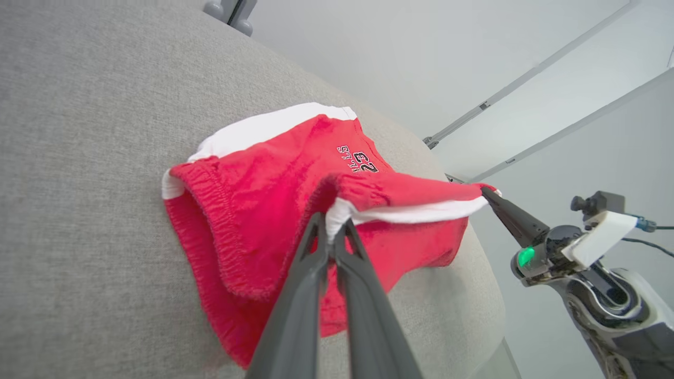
Prompt: How far is the point at <255, 277> from where the picture was taken? No need to be exact.
Response: 154 mm from the camera.

Prompt: From where the camera sits, does the point at <61, 175> lie nearer than the point at <474, 267>? Write 1 for yes and 0 for no.
Response: 1

Prompt: Tell me the distance from the viewpoint to the point at <326, 360>. No need to be exact.
Response: Roughly 188 mm.

Prompt: Say the depth of the point at <368, 90>. No need to be exact.
Response: Around 916 mm.

